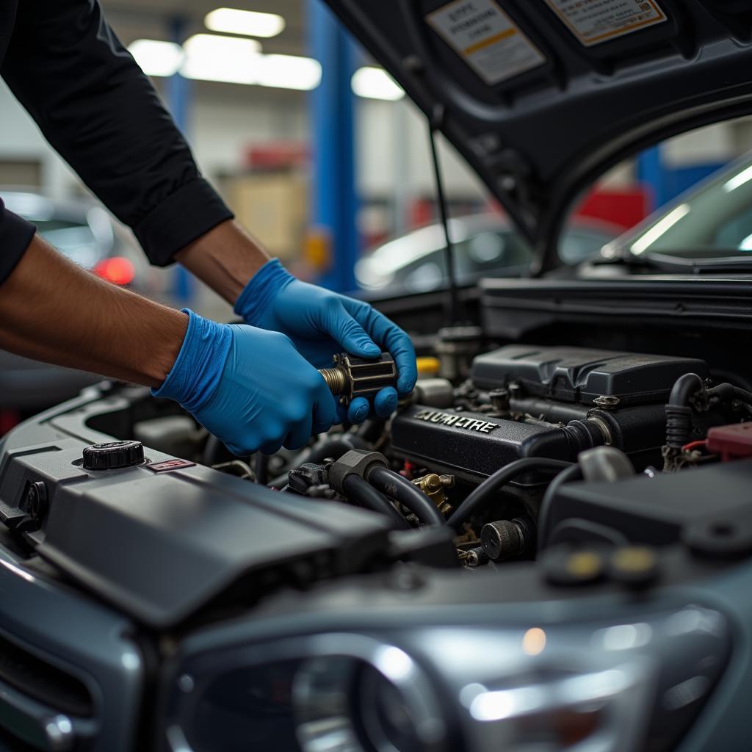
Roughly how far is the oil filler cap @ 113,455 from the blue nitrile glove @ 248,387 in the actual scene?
0.19 m.
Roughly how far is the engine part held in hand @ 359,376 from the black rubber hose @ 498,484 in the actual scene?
0.27 m.
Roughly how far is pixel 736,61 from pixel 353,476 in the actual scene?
0.73 m.
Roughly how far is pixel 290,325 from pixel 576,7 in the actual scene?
0.58 m.
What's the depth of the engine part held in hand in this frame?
1.52 m.
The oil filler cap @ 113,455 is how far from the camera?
1.33 m.
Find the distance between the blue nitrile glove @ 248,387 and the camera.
1.45 m.
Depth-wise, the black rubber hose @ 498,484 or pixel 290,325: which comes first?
The black rubber hose @ 498,484.
